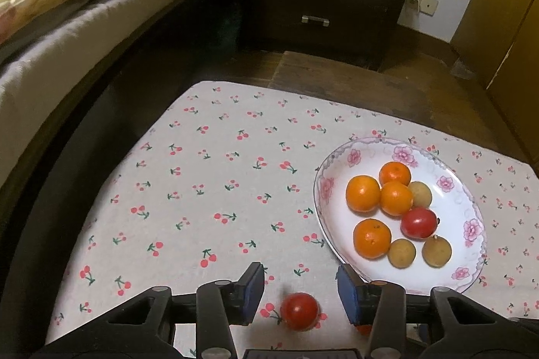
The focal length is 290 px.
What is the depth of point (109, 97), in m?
0.266
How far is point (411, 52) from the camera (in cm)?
124.8
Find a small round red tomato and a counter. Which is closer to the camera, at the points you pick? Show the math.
Small round red tomato: pixel (299, 310), depth ≈ 20.1 cm
Counter: pixel (211, 190), depth ≈ 27.0 cm
Comparison: 20.1 < 27.0
Answer: small round red tomato
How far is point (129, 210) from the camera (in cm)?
23.6
